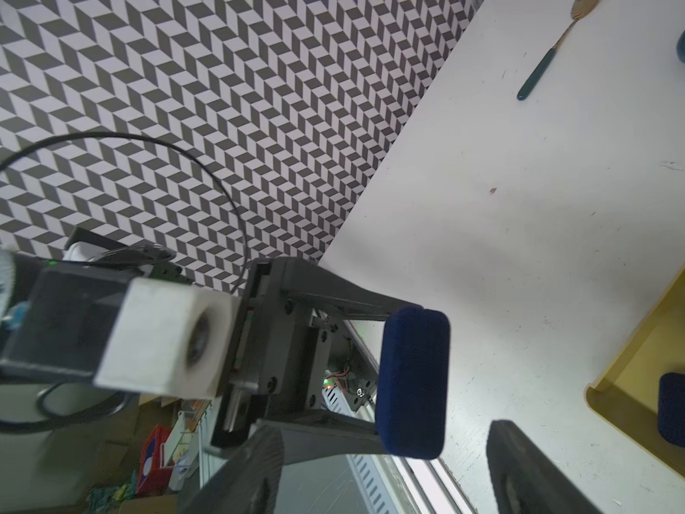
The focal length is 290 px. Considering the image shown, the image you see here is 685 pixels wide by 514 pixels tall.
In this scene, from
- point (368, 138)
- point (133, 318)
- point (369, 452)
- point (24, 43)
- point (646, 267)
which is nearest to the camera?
point (133, 318)

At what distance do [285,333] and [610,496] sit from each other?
0.319 meters

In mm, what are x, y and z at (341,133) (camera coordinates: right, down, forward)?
(4, -256, 652)

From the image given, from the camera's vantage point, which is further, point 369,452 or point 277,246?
point 277,246

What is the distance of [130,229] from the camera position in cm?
57.1

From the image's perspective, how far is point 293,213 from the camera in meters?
0.681

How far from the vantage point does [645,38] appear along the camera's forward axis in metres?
0.348

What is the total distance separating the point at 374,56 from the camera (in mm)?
614

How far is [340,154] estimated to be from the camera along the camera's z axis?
669 mm

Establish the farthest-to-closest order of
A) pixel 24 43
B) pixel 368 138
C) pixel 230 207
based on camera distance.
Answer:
1. pixel 368 138
2. pixel 230 207
3. pixel 24 43

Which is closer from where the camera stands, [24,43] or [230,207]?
[24,43]

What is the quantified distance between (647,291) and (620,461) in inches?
6.05

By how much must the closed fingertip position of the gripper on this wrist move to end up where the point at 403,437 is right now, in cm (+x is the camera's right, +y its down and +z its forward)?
(1.3, 1.6, 2.5)

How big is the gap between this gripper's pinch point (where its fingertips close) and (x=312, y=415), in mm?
79

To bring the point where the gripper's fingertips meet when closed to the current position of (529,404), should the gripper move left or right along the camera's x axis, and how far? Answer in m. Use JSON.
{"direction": "right", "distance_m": 0.194}

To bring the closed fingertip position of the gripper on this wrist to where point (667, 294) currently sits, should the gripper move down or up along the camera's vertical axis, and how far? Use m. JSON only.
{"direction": "up", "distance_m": 0.027}

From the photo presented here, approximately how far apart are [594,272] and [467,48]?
526 millimetres

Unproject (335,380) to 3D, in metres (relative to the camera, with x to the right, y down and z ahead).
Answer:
(-0.010, 0.200, 0.490)

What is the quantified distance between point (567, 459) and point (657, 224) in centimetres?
24.4

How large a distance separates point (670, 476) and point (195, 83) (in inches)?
29.59

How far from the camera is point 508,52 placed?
512 mm

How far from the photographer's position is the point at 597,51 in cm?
38.9

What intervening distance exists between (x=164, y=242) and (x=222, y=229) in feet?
0.355

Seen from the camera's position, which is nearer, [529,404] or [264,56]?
[529,404]

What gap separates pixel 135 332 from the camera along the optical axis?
9.0 centimetres

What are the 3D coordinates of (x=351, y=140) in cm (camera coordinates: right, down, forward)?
(2.7, -24.8, 66.6)

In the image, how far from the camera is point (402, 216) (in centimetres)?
55.1
